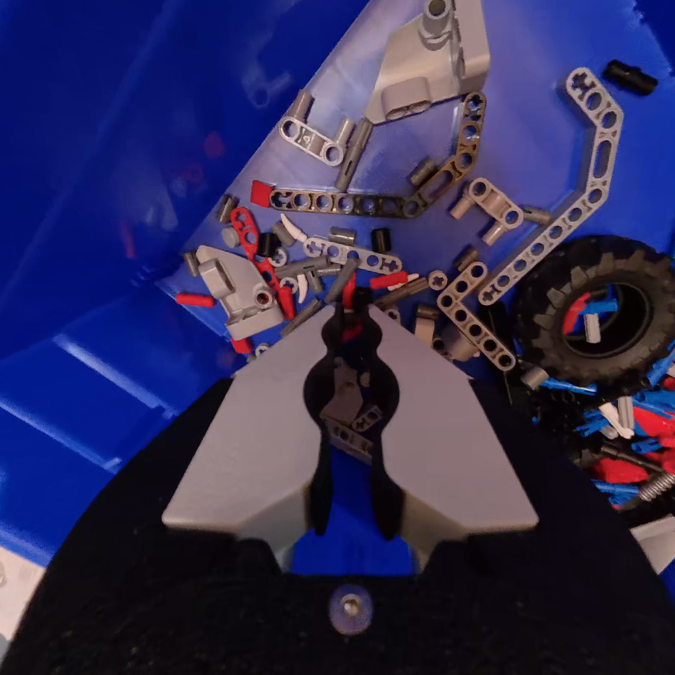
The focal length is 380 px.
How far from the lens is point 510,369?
141 millimetres

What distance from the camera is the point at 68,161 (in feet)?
0.24

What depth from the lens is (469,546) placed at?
60mm

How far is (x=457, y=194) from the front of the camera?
14.1 centimetres

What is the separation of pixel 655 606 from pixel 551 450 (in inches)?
1.15

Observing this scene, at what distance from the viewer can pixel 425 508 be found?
6.5 centimetres

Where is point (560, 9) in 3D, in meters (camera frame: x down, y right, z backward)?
(-0.100, 0.069, -0.116)

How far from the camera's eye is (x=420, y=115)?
0.432ft

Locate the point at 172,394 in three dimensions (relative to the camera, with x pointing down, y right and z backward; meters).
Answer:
(0.021, -0.058, -0.138)

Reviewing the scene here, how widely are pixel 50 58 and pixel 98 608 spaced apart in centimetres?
7.7

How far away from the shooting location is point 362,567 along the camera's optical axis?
0.487ft

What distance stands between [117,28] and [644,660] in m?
0.11

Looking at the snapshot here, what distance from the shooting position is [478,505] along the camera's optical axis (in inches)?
2.57

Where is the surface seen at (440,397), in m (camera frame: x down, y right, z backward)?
(0.015, 0.025, -0.090)

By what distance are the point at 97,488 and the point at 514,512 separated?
0.10m

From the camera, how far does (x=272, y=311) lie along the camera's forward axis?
0.15 metres
